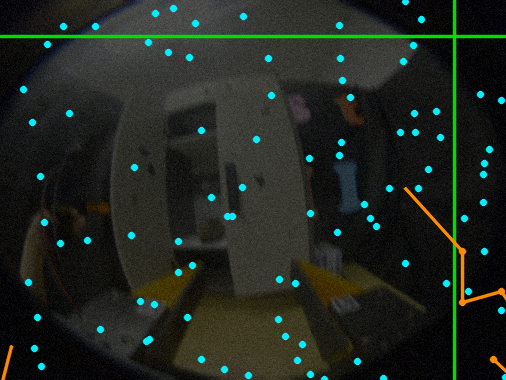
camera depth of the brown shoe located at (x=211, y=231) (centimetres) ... 59.5
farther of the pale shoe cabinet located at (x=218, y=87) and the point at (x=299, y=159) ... pale shoe cabinet located at (x=218, y=87)
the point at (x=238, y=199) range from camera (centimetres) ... 45.5
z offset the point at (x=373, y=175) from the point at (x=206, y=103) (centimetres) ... 22.2
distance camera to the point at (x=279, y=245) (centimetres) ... 46.7
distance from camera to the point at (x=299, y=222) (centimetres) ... 49.1
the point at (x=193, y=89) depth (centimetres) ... 62.1
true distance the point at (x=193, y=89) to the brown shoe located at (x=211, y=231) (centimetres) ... 71.0
